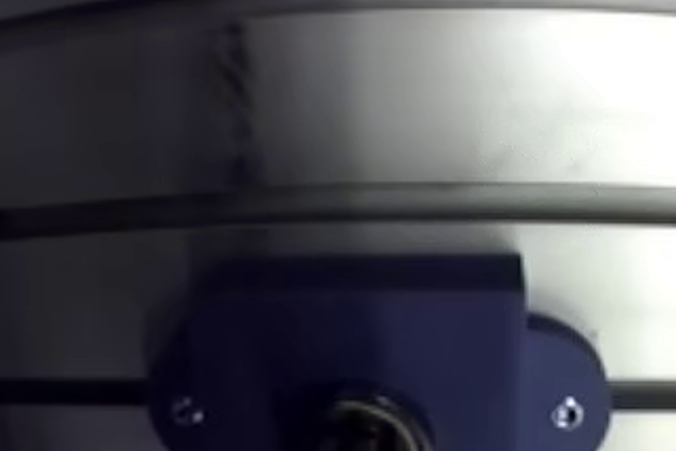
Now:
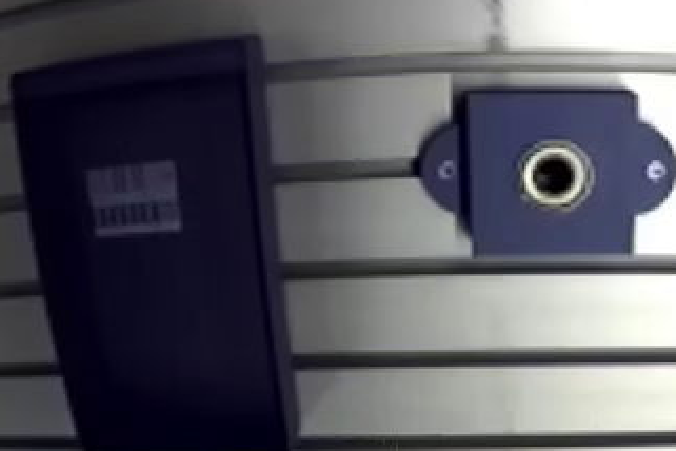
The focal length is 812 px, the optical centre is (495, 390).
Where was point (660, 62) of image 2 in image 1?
[564, 201]
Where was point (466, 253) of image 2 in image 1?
out of view
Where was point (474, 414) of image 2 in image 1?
out of view
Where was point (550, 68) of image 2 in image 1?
[353, 218]
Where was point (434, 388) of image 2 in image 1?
out of view
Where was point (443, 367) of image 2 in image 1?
out of view
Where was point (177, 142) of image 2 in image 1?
out of view
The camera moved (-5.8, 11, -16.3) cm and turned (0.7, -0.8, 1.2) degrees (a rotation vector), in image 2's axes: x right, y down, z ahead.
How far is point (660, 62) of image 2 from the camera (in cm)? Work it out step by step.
In image 1: (564, 201)
Lens distortion: too large to triangulate
Estimated depth ≈ 35.2 cm
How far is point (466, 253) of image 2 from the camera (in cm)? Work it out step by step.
In image 1: out of view, so can't triangulate
Estimated depth ≈ 38.9 cm
